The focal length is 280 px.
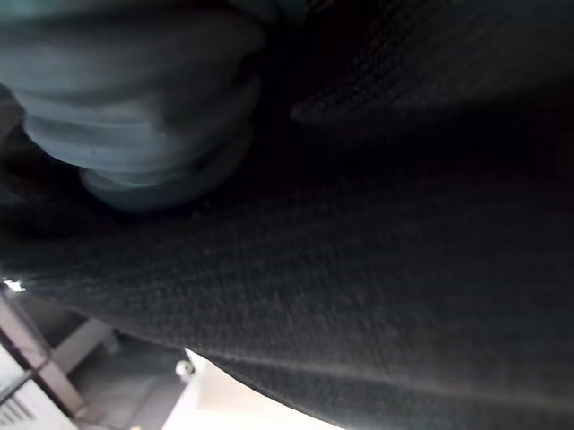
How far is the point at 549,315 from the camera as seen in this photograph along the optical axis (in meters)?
0.049

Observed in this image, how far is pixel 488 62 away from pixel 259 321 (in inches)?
2.97

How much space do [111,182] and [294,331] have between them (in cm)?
5.5

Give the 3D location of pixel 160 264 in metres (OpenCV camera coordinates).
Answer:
(-0.026, 0.008, 0.065)

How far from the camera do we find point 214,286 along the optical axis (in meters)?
0.063

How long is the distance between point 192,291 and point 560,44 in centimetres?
8.9

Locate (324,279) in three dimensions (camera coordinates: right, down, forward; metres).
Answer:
(0.011, 0.011, 0.060)

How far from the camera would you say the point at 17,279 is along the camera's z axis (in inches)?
2.82

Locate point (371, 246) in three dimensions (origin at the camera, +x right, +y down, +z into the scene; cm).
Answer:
(2.0, 0.4, 5.8)

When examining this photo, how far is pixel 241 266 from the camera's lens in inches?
2.48

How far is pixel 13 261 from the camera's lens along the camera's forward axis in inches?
2.65

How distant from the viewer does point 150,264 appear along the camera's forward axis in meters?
0.065

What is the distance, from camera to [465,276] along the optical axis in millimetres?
53

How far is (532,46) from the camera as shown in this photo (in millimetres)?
53

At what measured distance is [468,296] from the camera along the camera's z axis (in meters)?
0.053

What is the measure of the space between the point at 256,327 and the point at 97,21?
62 millimetres

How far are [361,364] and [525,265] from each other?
36 millimetres

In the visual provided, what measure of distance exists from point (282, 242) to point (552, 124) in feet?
0.194
